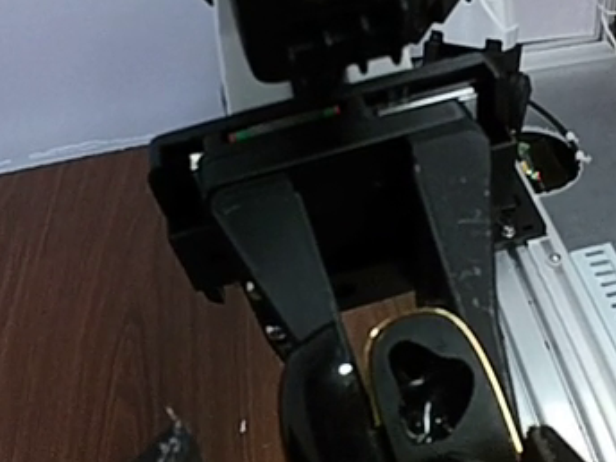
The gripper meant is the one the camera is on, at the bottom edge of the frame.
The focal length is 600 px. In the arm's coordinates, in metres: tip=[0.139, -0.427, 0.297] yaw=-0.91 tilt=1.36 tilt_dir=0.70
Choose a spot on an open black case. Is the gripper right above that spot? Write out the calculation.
Open black case: at (437, 389)
Spot straight below the gripper: (359, 459)
Offset right in the picture: about 0.014 m
Offset up in the picture: about 0.015 m
Picture right, in the arm's axes = (cos(yaw), sin(yaw)) = (cos(-0.91), sin(-0.91)) = (0.614, -0.790)
Picture up, in the arm's axes = (-sin(yaw), cos(yaw)) = (0.790, 0.614)
Move = offset right * picture right + offset up * picture up = 0.014 * (0.614, -0.790) + 0.015 * (0.790, 0.614) = (0.020, -0.002) m
Target = tip + move = (0.139, -0.427) + (0.020, -0.002) = (0.159, -0.429) m
Length of the move = sqrt(0.020^2 + (-0.002)^2) = 0.02010 m
Lined up (within 0.02 m)? 0.02010 >= 0.02, so no
